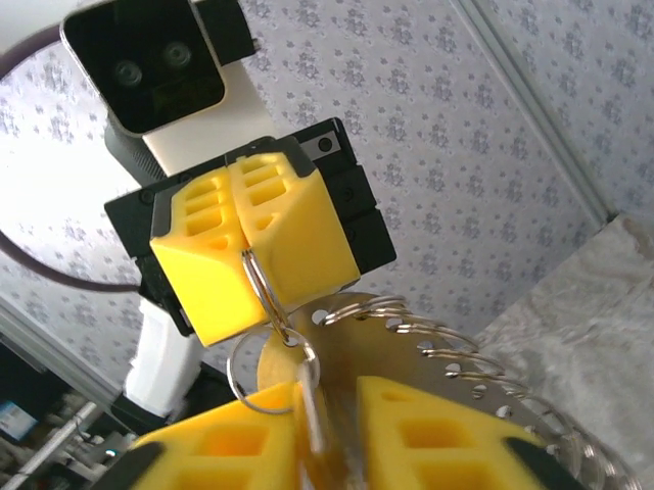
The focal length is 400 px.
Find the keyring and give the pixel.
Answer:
(270, 298)

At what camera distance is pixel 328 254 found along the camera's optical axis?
0.105m

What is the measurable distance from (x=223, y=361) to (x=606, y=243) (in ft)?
2.542

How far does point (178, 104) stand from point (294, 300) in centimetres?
9.6

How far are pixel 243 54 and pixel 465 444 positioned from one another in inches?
5.84

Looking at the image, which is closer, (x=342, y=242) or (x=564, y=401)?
(x=342, y=242)

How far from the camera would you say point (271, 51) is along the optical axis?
713 millimetres

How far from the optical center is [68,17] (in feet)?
0.399

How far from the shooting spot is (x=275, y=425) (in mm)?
70

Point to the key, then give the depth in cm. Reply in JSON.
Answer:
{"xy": [309, 403], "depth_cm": 8.2}

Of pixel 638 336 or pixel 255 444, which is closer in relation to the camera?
pixel 255 444

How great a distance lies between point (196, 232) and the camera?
0.109m

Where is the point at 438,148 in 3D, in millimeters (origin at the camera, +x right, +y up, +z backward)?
(219, 192, -788)

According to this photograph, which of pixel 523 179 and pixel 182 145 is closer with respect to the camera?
pixel 182 145

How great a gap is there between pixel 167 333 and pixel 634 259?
763 millimetres

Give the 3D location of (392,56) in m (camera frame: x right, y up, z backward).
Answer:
(0.120, 0.352, -0.740)

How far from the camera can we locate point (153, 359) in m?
0.351

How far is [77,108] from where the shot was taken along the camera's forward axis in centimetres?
69.4

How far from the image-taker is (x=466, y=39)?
0.747m
